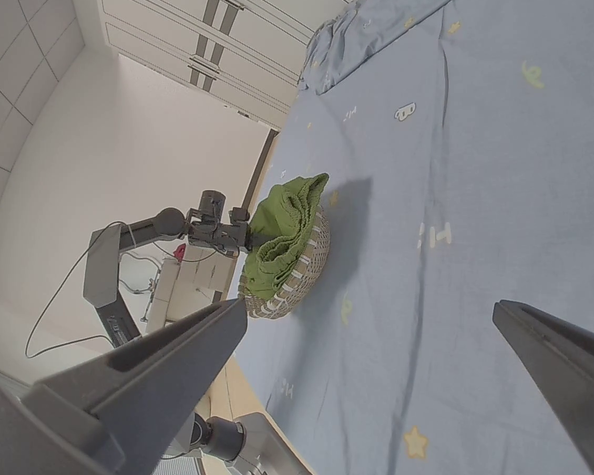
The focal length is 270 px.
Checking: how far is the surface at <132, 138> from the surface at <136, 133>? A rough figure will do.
The real-world distance between the surface at <132, 138> and the surface at <136, 133> is approximately 80 mm.
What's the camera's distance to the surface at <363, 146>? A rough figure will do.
From the lens, the surface at <363, 146> is about 516 mm away.
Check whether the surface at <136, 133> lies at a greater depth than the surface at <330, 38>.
yes
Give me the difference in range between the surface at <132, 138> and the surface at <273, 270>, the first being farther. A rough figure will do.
The depth gap between the surface at <273, 270> and the farther surface at <132, 138> is 2342 mm.
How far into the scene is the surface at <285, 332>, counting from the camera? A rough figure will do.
The surface at <285, 332> appears at a camera distance of 591 mm.
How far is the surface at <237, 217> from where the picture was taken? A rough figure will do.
The depth of the surface at <237, 217> is 604 mm.
